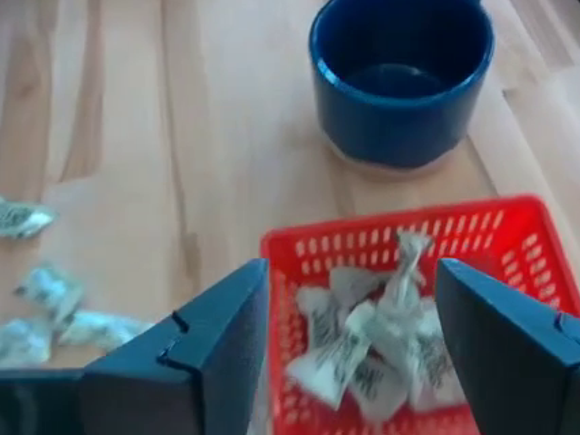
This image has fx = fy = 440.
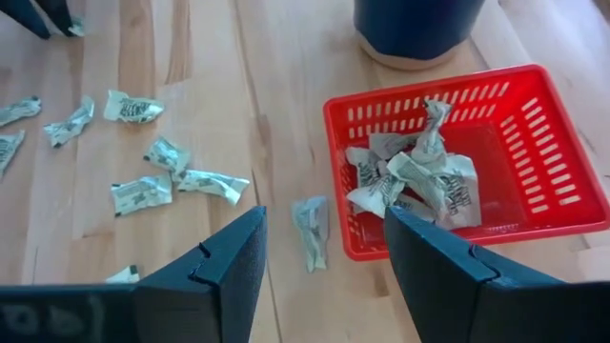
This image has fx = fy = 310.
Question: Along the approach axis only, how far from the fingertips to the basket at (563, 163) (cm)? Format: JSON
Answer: {"estimate_cm": 9}

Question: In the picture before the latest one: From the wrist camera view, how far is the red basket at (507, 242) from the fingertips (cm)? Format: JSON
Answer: {"estimate_cm": 18}

